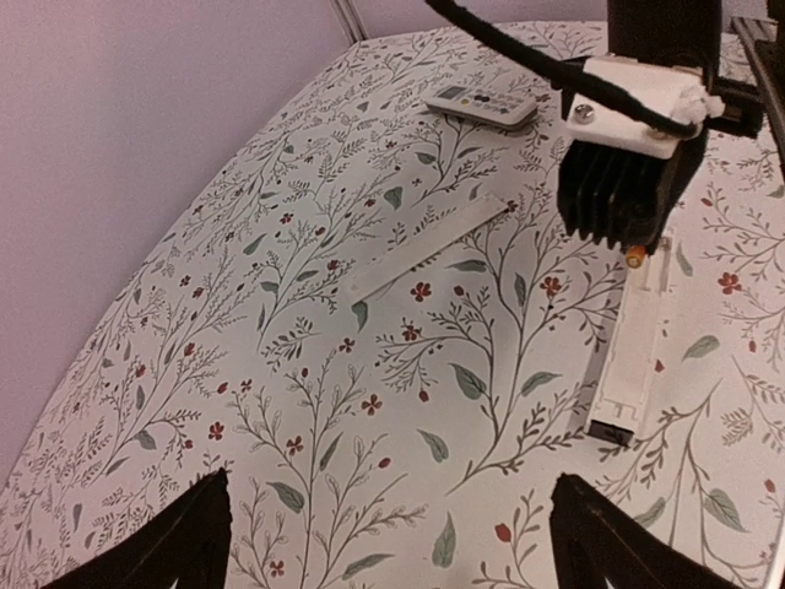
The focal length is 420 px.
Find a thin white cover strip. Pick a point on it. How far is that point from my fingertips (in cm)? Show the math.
Where the fingertips would meet: pixel (391, 500), depth ≈ 9.4 cm
Thin white cover strip: pixel (429, 252), depth ≈ 33.3 cm
Ahead = object depth − fingertip depth = 33.3 − 9.4 = 23.9 cm
Right of the fingertips ≈ 3.2 cm
Down from the fingertips ≈ -8.1 cm
Total distance = √(ahead² + right² + down²) = √(23.9² + 3.2² + (-8.1)²) = 25.4 cm
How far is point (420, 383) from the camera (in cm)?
26.9
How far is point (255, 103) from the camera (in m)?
0.640
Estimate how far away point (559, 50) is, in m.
0.472
